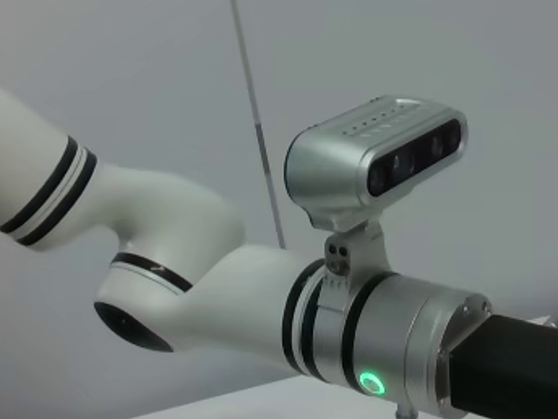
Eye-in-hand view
Which has more distance from the camera: the surface at (508, 343) or the surface at (555, 36)? Use a full sentence.
Answer: Checking the surface at (555, 36) against the surface at (508, 343), the farther from the camera turns out to be the surface at (555, 36).
How far does the surface at (104, 56) lie from the point of view of this shot? Use a full sentence.
Answer: The picture puts the surface at (104, 56) at a depth of 76.7 centimeters.
camera to the surface at (476, 138) distance pls
Use a full sentence.
Answer: Along the camera's viewing axis, the surface at (476, 138) is 81.3 centimeters out.
How far is the surface at (476, 138) away from the surface at (508, 343)? Use a full sentence.
Answer: The Euclidean distance from the surface at (476, 138) to the surface at (508, 343) measures 38.2 centimeters.
Quick check: how far is the surface at (193, 77) from the surface at (555, 36)? Use a full sentence.
Answer: The direct distance between the surface at (193, 77) and the surface at (555, 36) works out to 30.1 centimeters.
